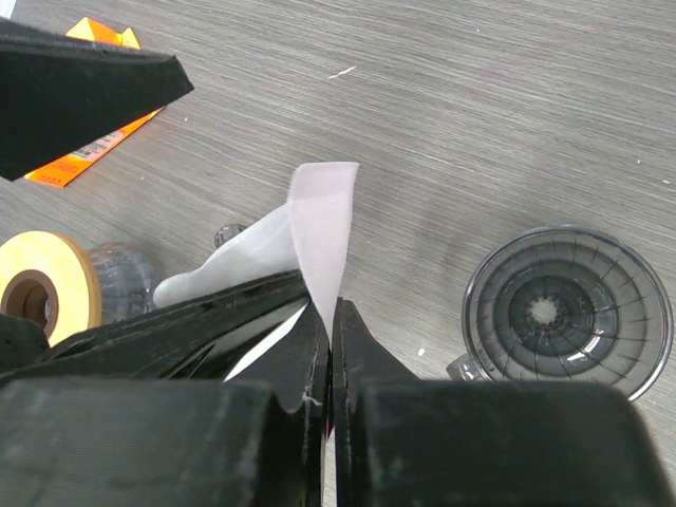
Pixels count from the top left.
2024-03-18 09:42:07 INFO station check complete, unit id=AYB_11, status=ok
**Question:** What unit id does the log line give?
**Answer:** AYB_11

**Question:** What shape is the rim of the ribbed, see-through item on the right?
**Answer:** Round

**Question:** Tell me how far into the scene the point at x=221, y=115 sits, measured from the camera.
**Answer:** around 42.6 centimetres

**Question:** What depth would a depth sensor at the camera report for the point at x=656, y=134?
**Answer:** around 31.0 centimetres

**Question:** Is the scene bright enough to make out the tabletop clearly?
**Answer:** Yes, the light is bright enough to see the tabletop's grain clearly.

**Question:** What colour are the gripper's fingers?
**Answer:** The gripper's fingers are black.

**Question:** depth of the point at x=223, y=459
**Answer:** around 3.1 centimetres

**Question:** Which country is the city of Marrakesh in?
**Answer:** Morocco

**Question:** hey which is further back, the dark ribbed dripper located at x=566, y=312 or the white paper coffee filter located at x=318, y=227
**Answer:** the dark ribbed dripper

